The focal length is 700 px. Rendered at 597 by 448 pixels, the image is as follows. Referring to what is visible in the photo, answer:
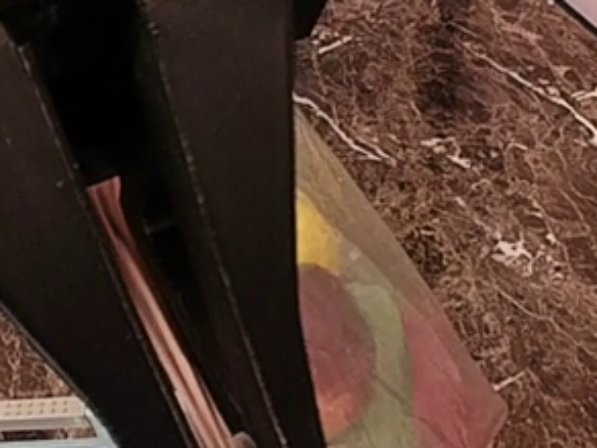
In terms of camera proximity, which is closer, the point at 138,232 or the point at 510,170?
the point at 138,232

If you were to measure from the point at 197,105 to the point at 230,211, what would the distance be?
0.013 meters

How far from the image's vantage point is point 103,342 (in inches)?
3.09

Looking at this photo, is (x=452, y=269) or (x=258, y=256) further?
(x=452, y=269)

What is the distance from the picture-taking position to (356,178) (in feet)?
1.735

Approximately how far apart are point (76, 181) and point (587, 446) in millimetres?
398

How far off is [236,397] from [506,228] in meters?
0.432

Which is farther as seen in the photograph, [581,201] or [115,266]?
[581,201]

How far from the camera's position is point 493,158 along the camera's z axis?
0.540 meters

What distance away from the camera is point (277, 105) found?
8.7 cm

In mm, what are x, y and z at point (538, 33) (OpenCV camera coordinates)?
(235, -188, 644)

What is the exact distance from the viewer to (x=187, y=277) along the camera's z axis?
0.325 feet

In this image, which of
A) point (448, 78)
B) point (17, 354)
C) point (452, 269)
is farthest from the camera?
point (448, 78)

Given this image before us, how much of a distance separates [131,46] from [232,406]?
0.166 feet

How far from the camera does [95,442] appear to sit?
34.6 centimetres

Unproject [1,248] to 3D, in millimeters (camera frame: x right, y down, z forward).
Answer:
(-33, 3, 73)

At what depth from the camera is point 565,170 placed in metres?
0.529

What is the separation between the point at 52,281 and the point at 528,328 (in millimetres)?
414

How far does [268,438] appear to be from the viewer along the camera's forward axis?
9.1 cm

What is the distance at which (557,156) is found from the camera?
539 millimetres

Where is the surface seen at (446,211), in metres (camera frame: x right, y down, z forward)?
(0.109, -0.009, 0.507)

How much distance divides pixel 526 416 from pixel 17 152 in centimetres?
39.3

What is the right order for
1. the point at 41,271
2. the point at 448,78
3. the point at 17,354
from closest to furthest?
the point at 41,271, the point at 17,354, the point at 448,78
